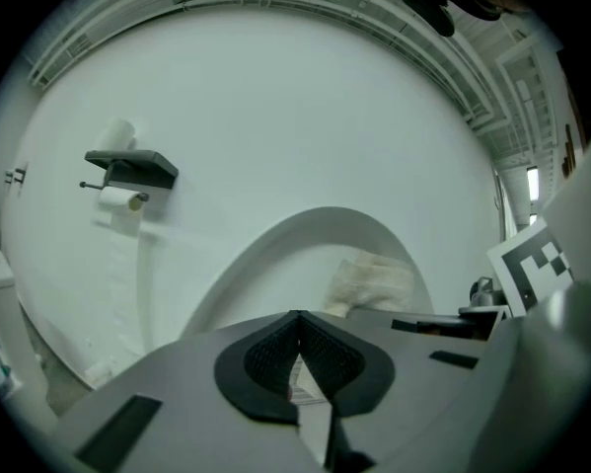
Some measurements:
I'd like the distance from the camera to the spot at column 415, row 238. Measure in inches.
15.1 in.

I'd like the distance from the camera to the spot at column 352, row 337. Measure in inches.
2.6 in.

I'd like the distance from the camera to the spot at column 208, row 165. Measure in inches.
11.6 in.

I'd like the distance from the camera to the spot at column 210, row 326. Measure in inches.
5.1 in.

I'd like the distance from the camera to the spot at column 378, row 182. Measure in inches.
14.5 in.

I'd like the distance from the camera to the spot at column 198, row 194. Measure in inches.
11.3 in.

